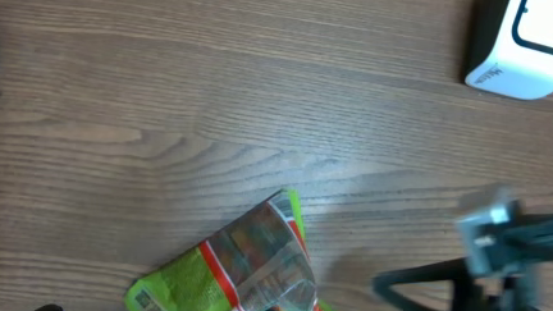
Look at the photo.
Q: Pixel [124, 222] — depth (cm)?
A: The camera is 37.8 centimeters from pixel [124, 222].
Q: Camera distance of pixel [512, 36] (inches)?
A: Its depth is about 14.8 inches.
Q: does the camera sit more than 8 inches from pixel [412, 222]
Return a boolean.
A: true
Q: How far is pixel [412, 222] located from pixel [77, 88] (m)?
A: Straight line: 0.345 meters.
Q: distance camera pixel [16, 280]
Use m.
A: Its depth is about 0.361 meters.
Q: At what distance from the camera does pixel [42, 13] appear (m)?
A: It's roughly 0.394 meters from the lens.
